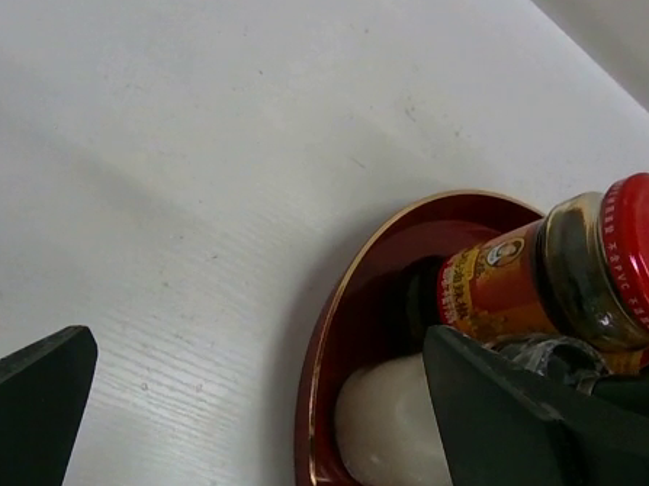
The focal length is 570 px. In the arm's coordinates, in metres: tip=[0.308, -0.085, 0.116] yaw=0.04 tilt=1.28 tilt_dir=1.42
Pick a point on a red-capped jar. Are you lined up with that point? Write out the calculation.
Red-capped jar: pixel (616, 272)
Going straight down, the gripper lands at: (131, 390)
Gap right in the image ≈ 0.125 m
Gap up in the image ≈ 0.033 m
Image right, in the arm's axes = (cos(yaw), sin(yaw)) = (cos(0.04), sin(0.04)) = (0.999, 0.040)
Image up, in the arm's axes = (-sin(yaw), cos(yaw)) = (-0.040, 0.999)
Move = gap right × image right + gap up × image up = 0.125 × (0.999, 0.040) + 0.033 × (-0.040, 0.999) = (0.124, 0.038) m
Target = tip + move = (0.308, -0.085) + (0.124, 0.038) = (0.432, -0.047) m
Length of the move = √(0.124² + 0.038²) = 0.130 m
Lined up (within 0.02 m)? 0.130 ≥ 0.02, so no
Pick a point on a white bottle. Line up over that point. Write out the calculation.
White bottle: pixel (391, 449)
Going straight down, the gripper lands at: (131, 390)
Gap right in the image ≈ 0.101 m
Gap up in the image ≈ -0.022 m
Image right, in the arm's axes = (cos(yaw), sin(yaw)) = (cos(0.04), sin(0.04)) = (0.999, 0.040)
Image up, in the arm's axes = (-sin(yaw), cos(yaw)) = (-0.040, 0.999)
Move = gap right × image right + gap up × image up = 0.101 × (0.999, 0.040) + (-0.022) × (-0.040, 0.999) = (0.102, -0.018) m
Target = tip + move = (0.308, -0.085) + (0.102, -0.018) = (0.410, -0.103) m
Length of the move = √(0.102² + (-0.018)²) = 0.104 m
Lined up to begin with (within 0.02 m)? 0.104 ≥ 0.02, so no
